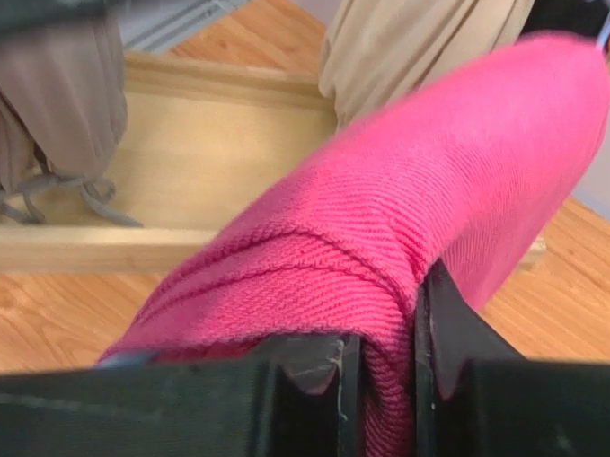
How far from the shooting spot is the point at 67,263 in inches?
21.02

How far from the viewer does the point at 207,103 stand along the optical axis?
68.4cm

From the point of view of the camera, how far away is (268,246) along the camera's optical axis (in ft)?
0.349

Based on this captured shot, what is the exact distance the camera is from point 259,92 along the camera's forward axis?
27.16 inches

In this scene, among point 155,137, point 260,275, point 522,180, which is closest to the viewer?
point 260,275

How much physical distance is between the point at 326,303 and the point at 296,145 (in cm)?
59.7

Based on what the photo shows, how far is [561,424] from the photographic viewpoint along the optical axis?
3.1cm

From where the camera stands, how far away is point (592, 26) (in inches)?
14.05

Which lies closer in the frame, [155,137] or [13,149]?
[13,149]

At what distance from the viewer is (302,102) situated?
27.99 inches

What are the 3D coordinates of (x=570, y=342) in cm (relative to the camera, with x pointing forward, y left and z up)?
(63.7, -30.5, -13.3)

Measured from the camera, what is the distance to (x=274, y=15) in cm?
81.0

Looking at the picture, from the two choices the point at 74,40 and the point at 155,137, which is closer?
the point at 74,40

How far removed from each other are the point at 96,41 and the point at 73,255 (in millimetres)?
186

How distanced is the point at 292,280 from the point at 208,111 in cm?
60.6

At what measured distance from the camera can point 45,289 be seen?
1.758ft

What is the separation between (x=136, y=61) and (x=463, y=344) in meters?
0.627

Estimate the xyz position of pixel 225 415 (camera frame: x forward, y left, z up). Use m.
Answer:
(0.034, 0.004, -0.010)

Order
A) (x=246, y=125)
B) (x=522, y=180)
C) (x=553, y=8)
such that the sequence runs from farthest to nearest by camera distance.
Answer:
(x=246, y=125), (x=553, y=8), (x=522, y=180)

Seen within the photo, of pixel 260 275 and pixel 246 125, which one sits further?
pixel 246 125

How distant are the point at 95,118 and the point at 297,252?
0.398 meters

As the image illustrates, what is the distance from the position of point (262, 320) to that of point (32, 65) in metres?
0.309

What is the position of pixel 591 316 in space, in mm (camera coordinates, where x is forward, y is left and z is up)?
(665, -347, -108)
